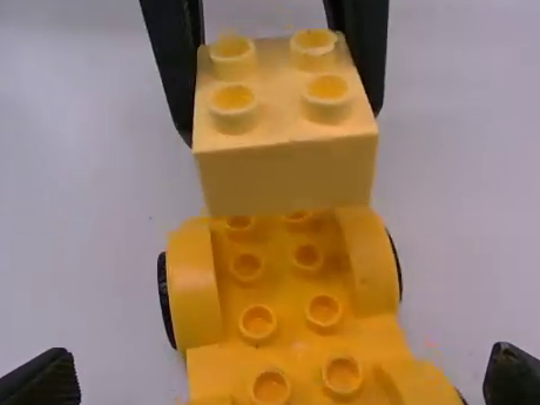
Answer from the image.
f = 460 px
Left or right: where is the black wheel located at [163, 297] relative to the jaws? Left.
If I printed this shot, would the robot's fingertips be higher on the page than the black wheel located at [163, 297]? No.
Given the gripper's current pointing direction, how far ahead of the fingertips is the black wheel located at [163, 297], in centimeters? 2.1 centimeters.
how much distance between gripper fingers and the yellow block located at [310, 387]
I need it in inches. 0.4 inches.
